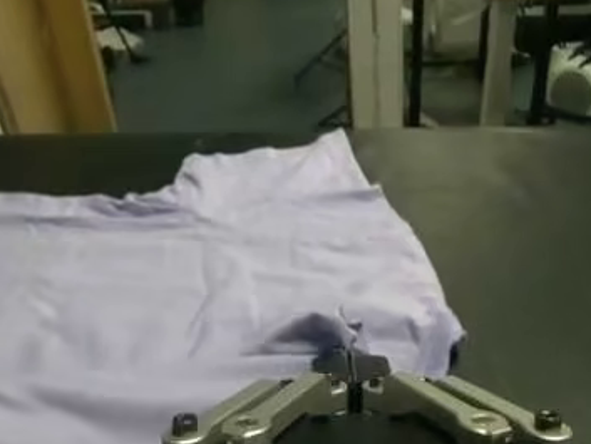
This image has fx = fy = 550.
- Could you estimate how far the spot at (47, 116) is from the camera in meters? Just the number.
= 2.26
- Checking: how far is the spot at (322, 193) from my camera right now in meters? Just the number.
= 0.43
- How far apart, point to point, are the spot at (570, 196) and the spot at (10, 118) in meters? Just the number.
= 2.01
